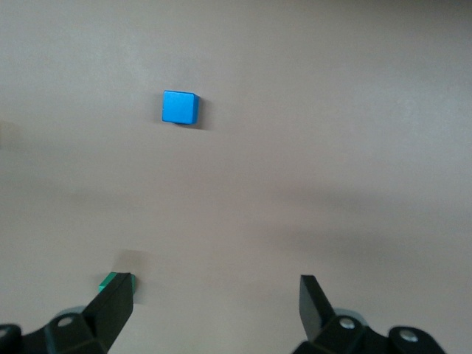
From the viewpoint of this photo, the blue block at [179, 105] is 45 centimetres away.
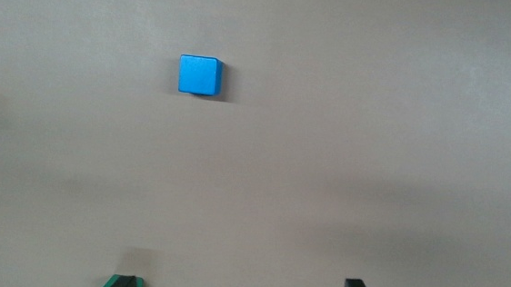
From the viewpoint of this photo, the blue block at [199, 75] is 47 centimetres away.
